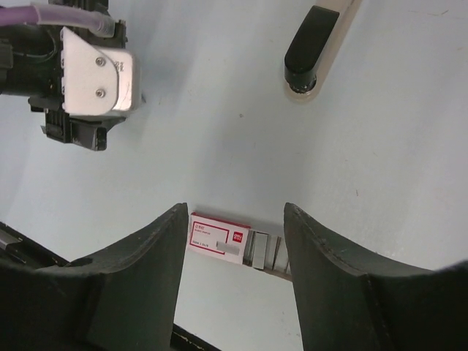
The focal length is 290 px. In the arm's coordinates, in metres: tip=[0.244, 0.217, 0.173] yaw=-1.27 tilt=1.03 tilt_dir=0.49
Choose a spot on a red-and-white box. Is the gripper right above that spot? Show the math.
Red-and-white box: at (220, 239)
Going straight down, the gripper lands at: (282, 209)
Error right in the picture ≈ -0.064 m
Error up in the picture ≈ -0.030 m
Picture right, in the arm's axes = (cos(yaw), sin(yaw)) = (cos(-1.27), sin(-1.27)) = (0.296, -0.955)
Picture up, in the arm's axes = (-sin(yaw), cos(yaw)) = (0.955, 0.296)
Move = error right × picture right + error up × picture up = -0.064 × (0.296, -0.955) + (-0.030) × (0.955, 0.296) = (-0.048, 0.052) m
Target = tip + move = (0.244, 0.217) + (-0.048, 0.052) = (0.196, 0.269) m
Length of the move = √((-0.048)² + 0.052²) = 0.071 m
Lined up (within 0.02 m)? 0.071 ≥ 0.02, so no
